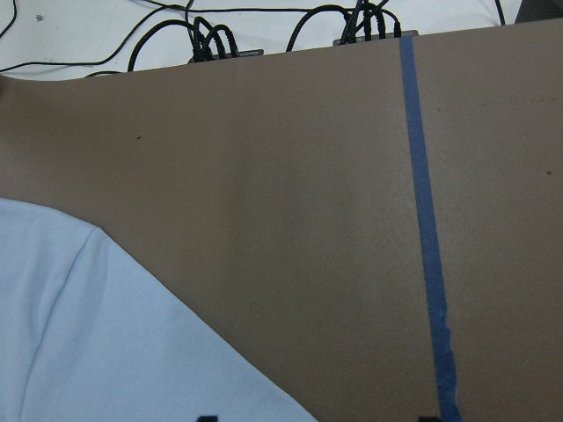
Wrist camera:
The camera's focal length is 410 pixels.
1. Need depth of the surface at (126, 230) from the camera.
11.6 inches
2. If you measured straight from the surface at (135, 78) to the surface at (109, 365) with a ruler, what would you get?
9.8 inches
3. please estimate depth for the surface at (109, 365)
9.8 inches
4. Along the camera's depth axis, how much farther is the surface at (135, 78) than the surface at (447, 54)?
2.2 inches
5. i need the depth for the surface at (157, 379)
9.4 inches
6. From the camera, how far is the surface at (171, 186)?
12.0 inches
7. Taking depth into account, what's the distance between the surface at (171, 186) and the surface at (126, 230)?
1.8 inches
